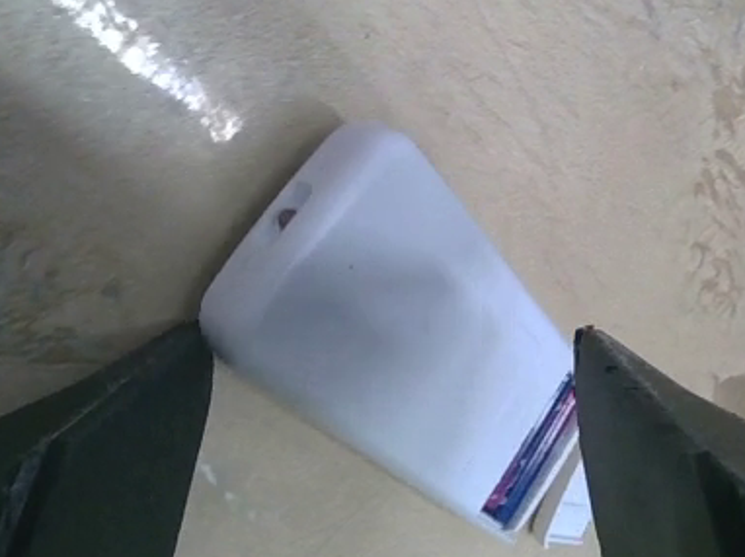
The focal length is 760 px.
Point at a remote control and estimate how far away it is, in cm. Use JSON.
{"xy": [373, 320], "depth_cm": 15.2}
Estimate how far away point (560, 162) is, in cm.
20.7
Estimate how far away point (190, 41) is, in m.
0.134
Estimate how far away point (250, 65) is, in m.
0.143
